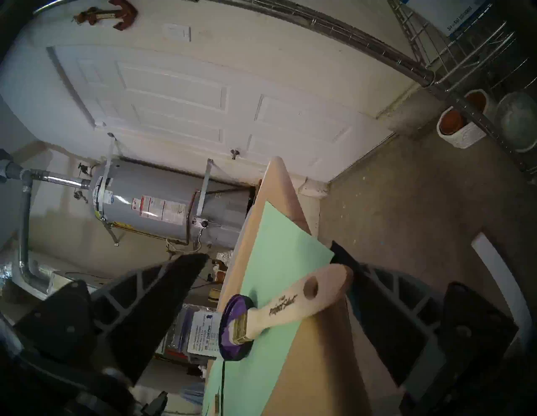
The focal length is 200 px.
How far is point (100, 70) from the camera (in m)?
0.936
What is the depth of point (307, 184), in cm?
177.9
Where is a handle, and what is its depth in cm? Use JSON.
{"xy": [310, 295], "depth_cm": 10.4}
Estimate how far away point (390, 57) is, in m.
0.237
